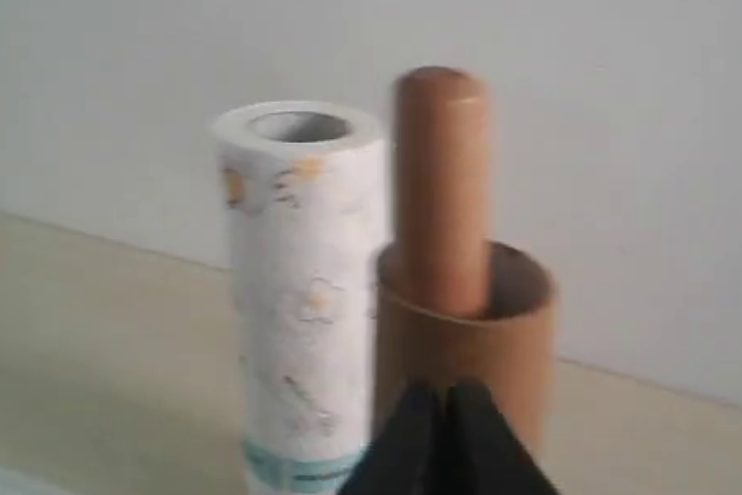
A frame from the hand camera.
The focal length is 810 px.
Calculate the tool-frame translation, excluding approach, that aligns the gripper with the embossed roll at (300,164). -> Go 6.1 cm left and 2.7 cm down.
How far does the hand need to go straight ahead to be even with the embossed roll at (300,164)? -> That'd be 23.5 cm.
